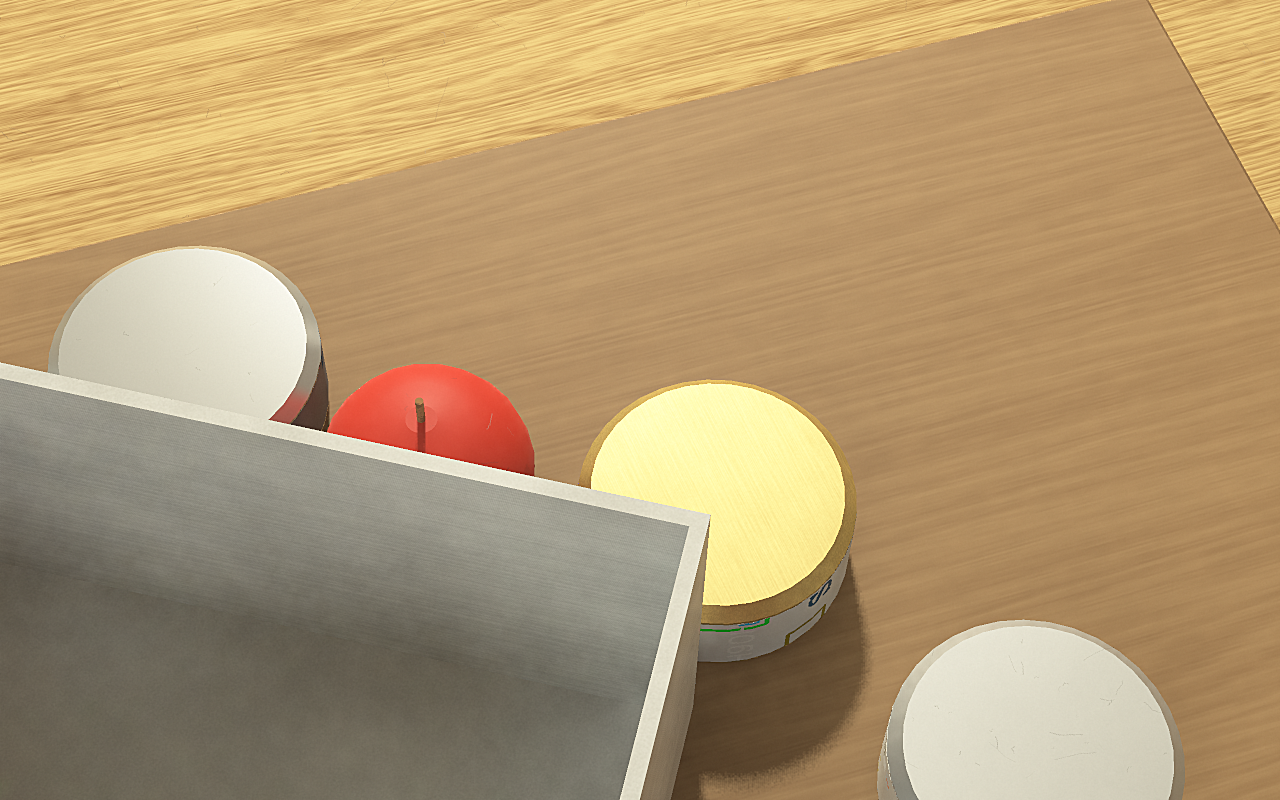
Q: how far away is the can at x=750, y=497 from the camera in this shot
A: 27 inches
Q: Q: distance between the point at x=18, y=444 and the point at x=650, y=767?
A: 8 inches
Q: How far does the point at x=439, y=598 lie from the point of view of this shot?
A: 26 inches
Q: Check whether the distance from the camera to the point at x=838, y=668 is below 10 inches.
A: no
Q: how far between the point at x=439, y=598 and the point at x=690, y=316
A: 6 inches
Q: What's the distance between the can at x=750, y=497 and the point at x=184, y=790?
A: 7 inches
